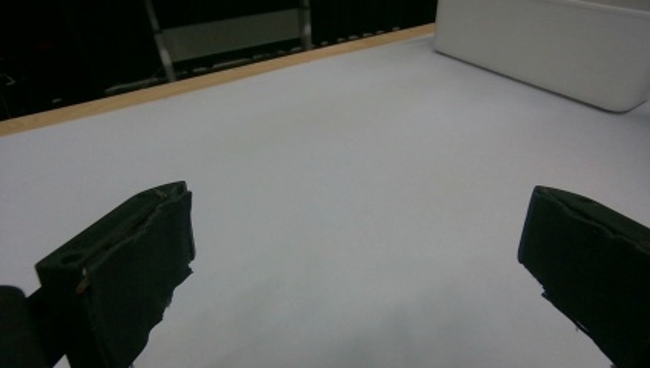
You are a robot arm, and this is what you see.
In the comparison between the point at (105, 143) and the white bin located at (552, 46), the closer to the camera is the point at (105, 143).
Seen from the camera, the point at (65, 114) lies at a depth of 38.7 cm.
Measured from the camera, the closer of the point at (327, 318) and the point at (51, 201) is the point at (327, 318).
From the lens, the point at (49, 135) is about 32.1 cm away.
